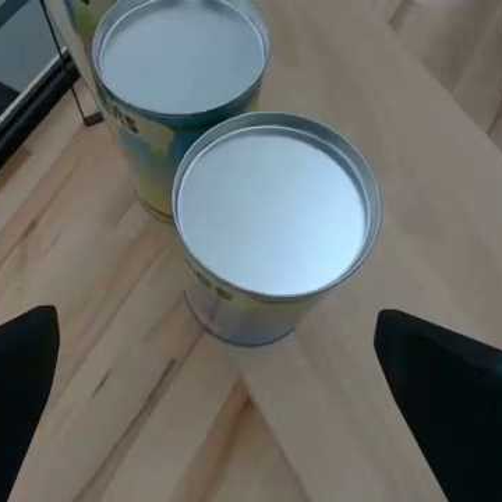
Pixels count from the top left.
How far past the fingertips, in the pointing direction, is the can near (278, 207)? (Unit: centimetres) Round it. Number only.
5
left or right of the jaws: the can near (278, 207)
right
